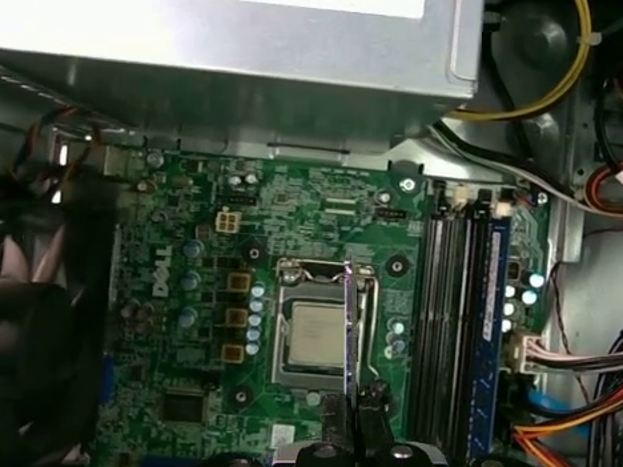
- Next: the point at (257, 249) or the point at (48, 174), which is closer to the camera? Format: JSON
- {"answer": "point at (48, 174)"}
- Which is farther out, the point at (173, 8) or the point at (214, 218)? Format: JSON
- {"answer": "point at (214, 218)"}
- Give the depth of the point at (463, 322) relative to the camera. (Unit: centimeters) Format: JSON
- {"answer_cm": 27.5}
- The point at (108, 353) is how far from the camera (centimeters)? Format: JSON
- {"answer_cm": 27.6}
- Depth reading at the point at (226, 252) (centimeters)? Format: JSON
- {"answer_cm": 27.6}
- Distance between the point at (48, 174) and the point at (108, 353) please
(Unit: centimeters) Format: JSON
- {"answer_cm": 10.1}
